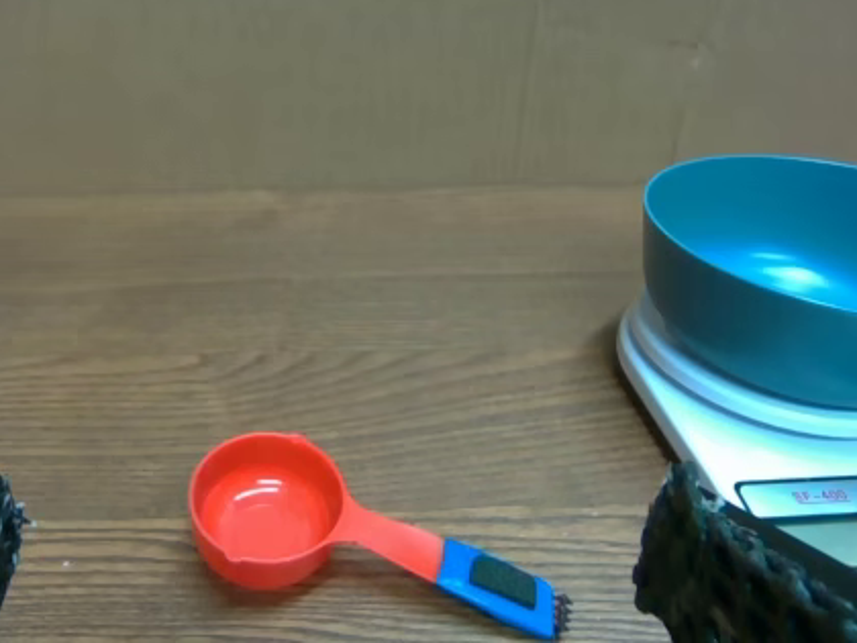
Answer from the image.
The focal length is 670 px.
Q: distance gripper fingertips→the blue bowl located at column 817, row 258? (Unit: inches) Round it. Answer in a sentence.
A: The gap is 16 inches.
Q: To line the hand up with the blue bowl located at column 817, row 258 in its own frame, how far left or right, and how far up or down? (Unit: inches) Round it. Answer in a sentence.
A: You'd move 11 inches right and 3 inches down.
